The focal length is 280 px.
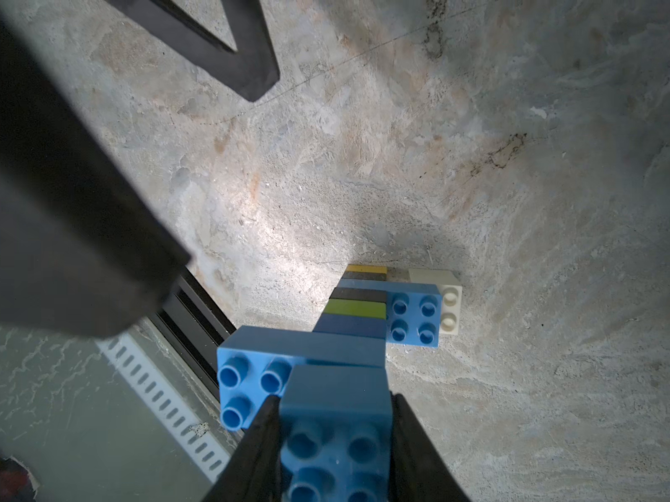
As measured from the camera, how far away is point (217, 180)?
0.759ft

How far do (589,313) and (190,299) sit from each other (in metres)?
0.327

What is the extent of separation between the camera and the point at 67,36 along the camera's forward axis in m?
0.224

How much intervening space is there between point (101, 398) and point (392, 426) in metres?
0.353

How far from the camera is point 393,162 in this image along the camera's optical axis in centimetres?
21.1

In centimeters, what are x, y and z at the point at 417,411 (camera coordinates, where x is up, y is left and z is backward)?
(-13.1, -7.2, -25.0)

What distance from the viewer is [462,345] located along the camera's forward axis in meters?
0.233

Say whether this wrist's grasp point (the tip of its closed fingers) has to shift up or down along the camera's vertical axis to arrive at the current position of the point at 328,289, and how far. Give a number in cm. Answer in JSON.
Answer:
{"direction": "up", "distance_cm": 2.0}

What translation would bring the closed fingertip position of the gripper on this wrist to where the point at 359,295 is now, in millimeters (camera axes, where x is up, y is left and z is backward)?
(25, -16, -75)

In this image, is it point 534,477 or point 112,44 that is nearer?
point 112,44

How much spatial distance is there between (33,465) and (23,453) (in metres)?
0.018

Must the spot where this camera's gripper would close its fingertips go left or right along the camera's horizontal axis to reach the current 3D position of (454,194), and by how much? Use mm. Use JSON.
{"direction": "right", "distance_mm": 89}

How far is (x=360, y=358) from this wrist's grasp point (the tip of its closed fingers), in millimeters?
18

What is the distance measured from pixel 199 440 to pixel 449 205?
31.6 cm

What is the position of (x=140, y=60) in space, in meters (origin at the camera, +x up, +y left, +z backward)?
(0.141, 0.155, -0.220)

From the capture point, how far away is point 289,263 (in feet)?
0.781

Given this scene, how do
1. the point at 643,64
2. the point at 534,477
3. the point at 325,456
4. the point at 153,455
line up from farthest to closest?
1. the point at 153,455
2. the point at 534,477
3. the point at 643,64
4. the point at 325,456

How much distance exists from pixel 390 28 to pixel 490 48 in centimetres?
6.7

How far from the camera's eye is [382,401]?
0.268ft

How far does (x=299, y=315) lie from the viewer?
0.247 m

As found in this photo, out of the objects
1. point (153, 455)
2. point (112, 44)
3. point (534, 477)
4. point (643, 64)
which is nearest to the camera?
point (643, 64)

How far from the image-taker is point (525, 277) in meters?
0.215

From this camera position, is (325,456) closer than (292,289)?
Yes

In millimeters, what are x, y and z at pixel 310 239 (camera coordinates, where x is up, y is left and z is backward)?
(9, 20, -231)

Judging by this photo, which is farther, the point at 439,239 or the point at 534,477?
the point at 534,477

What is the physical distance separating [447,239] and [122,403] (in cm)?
35.3

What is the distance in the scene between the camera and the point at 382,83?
0.201m
